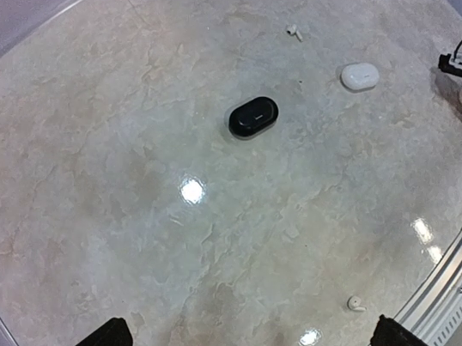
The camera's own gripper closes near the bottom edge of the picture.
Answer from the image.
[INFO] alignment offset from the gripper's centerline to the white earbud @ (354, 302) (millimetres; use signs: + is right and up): 135, -194
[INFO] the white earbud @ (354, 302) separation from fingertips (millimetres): 305
